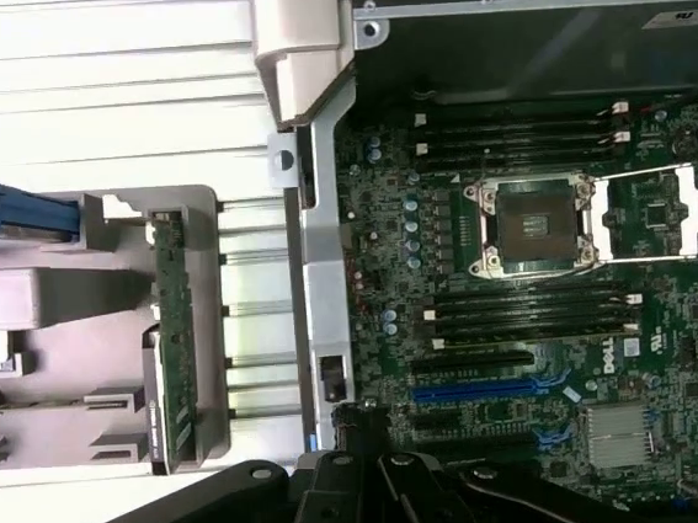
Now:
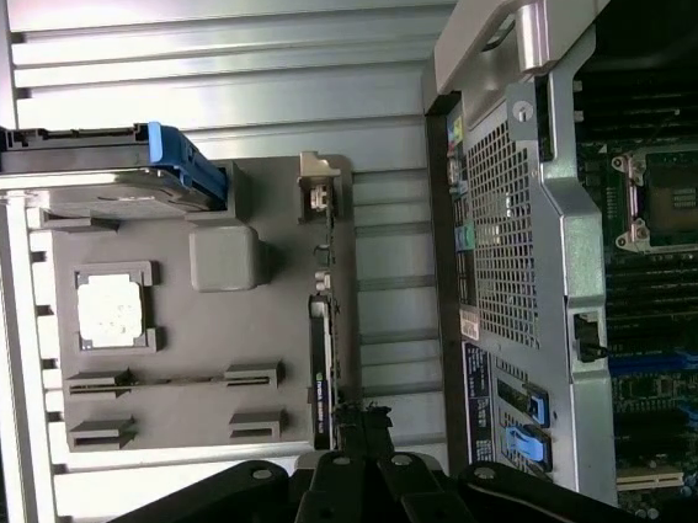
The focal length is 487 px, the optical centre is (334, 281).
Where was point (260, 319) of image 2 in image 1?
[127, 343]
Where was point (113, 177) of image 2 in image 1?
out of view
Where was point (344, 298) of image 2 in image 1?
[207, 323]
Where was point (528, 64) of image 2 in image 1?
[283, 117]
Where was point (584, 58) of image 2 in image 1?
[343, 109]
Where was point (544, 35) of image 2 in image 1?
[292, 90]
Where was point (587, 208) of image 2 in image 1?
[334, 255]
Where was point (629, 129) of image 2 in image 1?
[482, 160]
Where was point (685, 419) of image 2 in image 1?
[536, 442]
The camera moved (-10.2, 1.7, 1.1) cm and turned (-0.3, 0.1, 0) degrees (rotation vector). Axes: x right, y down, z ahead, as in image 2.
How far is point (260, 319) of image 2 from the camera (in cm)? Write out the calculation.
Same point in image 1: (127, 343)
Lens distortion: small
Without the rotation = (127, 343) rotated by (0.3, -0.1, 0) degrees = (126, 340)
Shift in x = 126 − 260 = -134 px
Pixels from centre = 126 − 334 = -208 px
Depth = (focal length × move right − pixels from centre × move ahead) ÷ shift = (487 × (-10.2) − (-208) × 1.1) ÷ (-134) = (-4967.4 − (-228.8)) ÷ (-134) = -4738.6 ÷ (-134) = 35.4 cm
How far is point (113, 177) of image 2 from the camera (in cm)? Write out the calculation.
Same point in image 1: out of view, so can't triangulate
Estimated depth ≈ 20.4 cm
